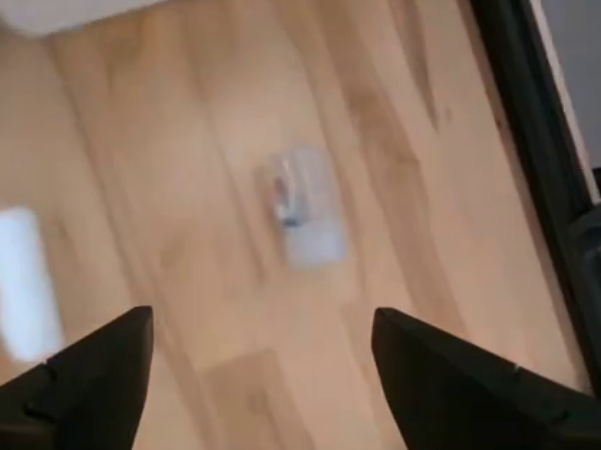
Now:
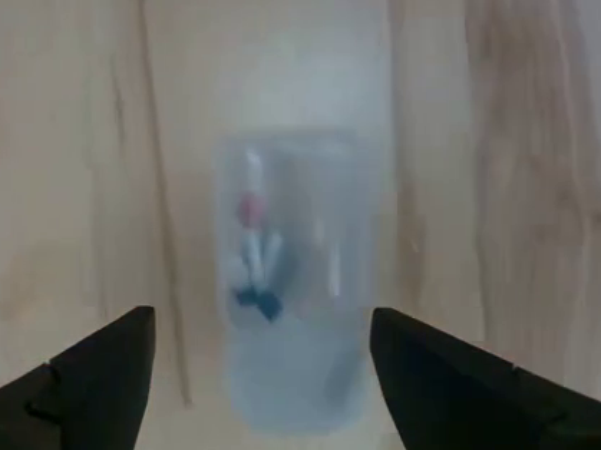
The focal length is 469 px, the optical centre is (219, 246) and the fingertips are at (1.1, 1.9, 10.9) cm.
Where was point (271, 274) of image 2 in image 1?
[295, 210]
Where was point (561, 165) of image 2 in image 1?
[393, 143]
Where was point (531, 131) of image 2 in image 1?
[379, 133]
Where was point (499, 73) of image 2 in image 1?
[360, 112]
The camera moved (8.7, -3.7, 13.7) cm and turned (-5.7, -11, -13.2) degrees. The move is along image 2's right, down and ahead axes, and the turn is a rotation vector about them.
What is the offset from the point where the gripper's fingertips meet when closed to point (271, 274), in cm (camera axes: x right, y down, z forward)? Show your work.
In image 1: (295, 210)
Lens distortion: small
Without the rotation = (295, 210) rotated by (5.7, 11, 13.2) degrees = (405, 190)
Shift in x = 405 - 271 = 134 px
Pixels from centre = 405 - 219 = 186 px
Depth = (focal length · move right - pixels from centre · move ahead) / shift = (469 · 8.7 - 186 · 13.7) / 134 = (4080.3 - 2548.2) / 134 = 1532.1 / 134 = 11.4 cm
Right of the camera = (x - centre x) · depth / focal length = (271 - 219) · 11.4 / 469 = 1.3 cm
Down from the camera = (y - centre y) · depth / focal length = (274 - 246) · 11.4 / 469 = 0.7 cm
From the fingertips = (right, down, depth) - fingertips = (1.3, 0.7, 11.4) - (1.1, 1.9, 10.9) = (0.2, -1.2, 0.5) cm
If I closed now, would that point be between the fingertips? maybe
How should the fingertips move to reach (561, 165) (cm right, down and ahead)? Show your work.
In image 1: (393, 143)
Lens distortion: small, but the shift is too small to rely on once the turn is undone
Estimated depth ≈ 11.5 cm
Right of the camera = (x - centre x) · depth / focal length = (561 - 219) · 11.5 / 469 = 8.4 cm
Down from the camera = (y - centre y) · depth / focal length = (165 - 246) · 11.5 / 469 = -2.0 cm
From the fingertips = (right, down, depth) - fingertips = (8.4, -2.0, 11.5) - (1.1, 1.9, 10.9) = (7.3, -3.9, 0.6) cm
If I closed now, would that point be between the fingertips? no
